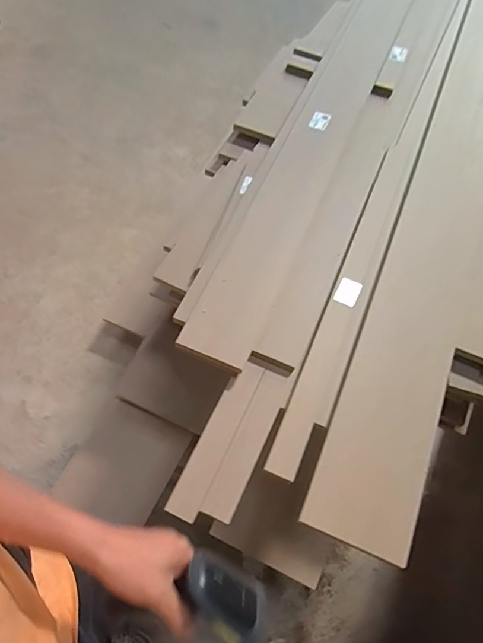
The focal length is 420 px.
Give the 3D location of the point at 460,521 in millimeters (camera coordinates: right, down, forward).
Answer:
(717, 685, 1441)

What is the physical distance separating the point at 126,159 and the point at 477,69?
1495 mm

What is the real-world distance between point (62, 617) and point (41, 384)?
121.9 cm

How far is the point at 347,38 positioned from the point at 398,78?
18.7 cm

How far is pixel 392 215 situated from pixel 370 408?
0.476 m

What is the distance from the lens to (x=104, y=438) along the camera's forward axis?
114.4 cm

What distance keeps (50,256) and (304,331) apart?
1410mm

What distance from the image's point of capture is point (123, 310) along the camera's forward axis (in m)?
1.706

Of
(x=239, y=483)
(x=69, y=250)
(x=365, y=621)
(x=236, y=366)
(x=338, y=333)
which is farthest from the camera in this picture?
(x=69, y=250)

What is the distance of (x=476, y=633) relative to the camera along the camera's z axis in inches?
47.45

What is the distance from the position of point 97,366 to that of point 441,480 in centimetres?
134.5

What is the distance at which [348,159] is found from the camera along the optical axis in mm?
1096

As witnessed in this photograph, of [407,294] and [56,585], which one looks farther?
[407,294]

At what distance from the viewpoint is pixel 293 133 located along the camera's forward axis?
1.098 metres

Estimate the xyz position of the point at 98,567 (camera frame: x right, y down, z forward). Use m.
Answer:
(-0.134, 0.232, 0.343)

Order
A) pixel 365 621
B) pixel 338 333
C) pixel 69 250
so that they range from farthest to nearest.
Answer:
pixel 69 250 > pixel 365 621 > pixel 338 333

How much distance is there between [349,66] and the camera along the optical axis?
1.248m

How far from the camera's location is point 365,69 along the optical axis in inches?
49.44

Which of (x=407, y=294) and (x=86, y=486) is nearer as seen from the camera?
(x=407, y=294)

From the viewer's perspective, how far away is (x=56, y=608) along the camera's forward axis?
0.437 m

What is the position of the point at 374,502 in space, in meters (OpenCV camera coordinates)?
(0.211, 0.302, 0.685)

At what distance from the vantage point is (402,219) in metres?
1.054

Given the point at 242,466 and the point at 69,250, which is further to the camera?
the point at 69,250
